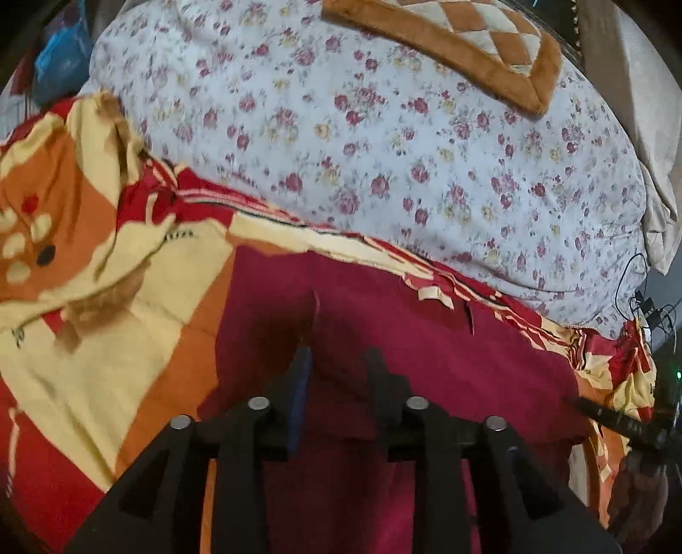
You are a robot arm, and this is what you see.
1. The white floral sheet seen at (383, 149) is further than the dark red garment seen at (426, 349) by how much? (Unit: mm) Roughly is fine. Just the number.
103
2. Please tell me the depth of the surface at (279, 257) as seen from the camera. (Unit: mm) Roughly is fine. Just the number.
233
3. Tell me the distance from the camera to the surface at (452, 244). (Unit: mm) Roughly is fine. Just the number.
344
